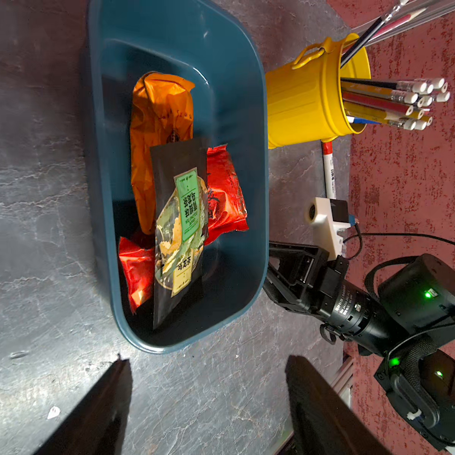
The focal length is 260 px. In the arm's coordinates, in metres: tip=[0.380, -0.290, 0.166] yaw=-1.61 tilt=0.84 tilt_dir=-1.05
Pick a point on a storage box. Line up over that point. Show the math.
Storage box: at (175, 46)
Spot straight below the gripper: (113, 307)
Gap right in the picture ≈ 0.082 m
Gap up in the picture ≈ 0.195 m
Picture right, in the arm's axes = (cos(yaw), sin(yaw)) = (cos(-1.61), sin(-1.61)) = (-0.039, -0.999)
Picture up, in the arm's axes = (-sin(yaw), cos(yaw)) = (0.999, -0.039)
Move = gap right × picture right + gap up × picture up = 0.082 × (-0.039, -0.999) + 0.195 × (0.999, -0.039) = (0.192, -0.090) m
Goal = tip + move = (0.380, -0.290) + (0.192, -0.090) = (0.572, -0.380) m
Distance to move = √(0.192² + (-0.090)²) = 0.212 m
Already lined up (within 0.02 m)? 0.212 ≥ 0.02, so no
